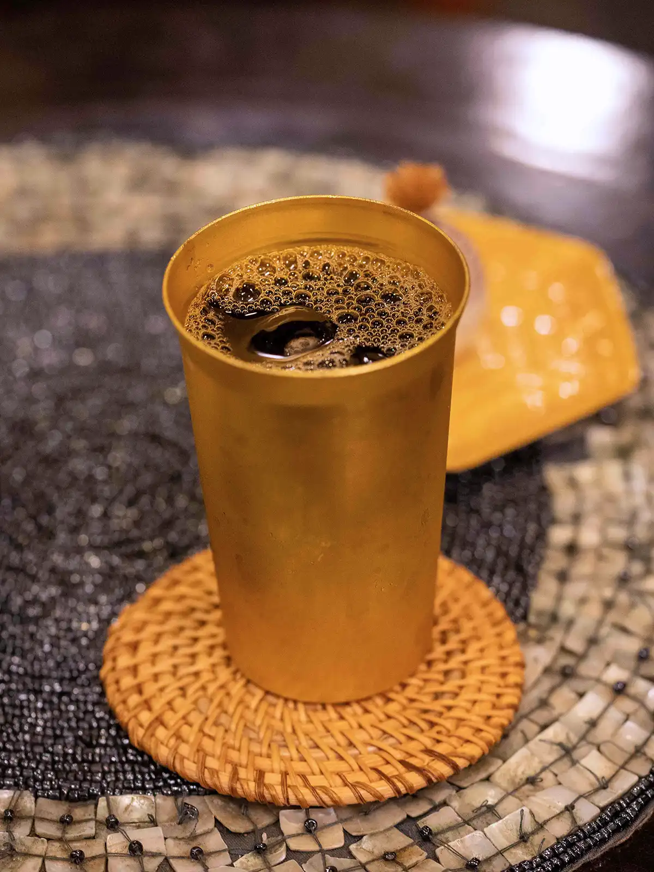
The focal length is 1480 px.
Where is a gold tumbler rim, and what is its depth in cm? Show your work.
Pixel: (335, 371)
Edge pixels: (165, 306), (468, 290)
Size in pixels = sqrt((468 - 165)^2 + (306 - 290)^2) = 303 px
Actual size: about 7.5 cm
Depth = focal length * actual size / size in pixels = 1480 * 7.5 / 303 = 36.6 cm
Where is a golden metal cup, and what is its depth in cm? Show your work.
Pixel: (324, 468)
Edge pixels: (313, 196), (331, 698)
Size in pixels = sqrt((331 - 313)^2 + (698 - 196)^2) = 502 px
Actual size: about 13.7 cm
Depth = focal length * actual size / size in pixels = 1480 * 13.7 / 502 = 40.4 cm
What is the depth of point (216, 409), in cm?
38.3
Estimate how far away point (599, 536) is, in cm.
51.6
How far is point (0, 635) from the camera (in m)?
0.488
